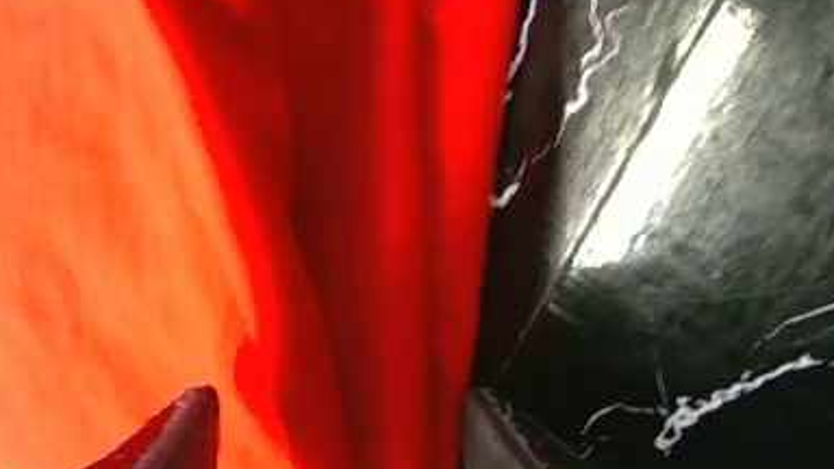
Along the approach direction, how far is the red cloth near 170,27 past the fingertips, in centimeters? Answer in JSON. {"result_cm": 3.2}
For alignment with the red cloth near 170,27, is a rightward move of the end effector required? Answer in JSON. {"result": false}
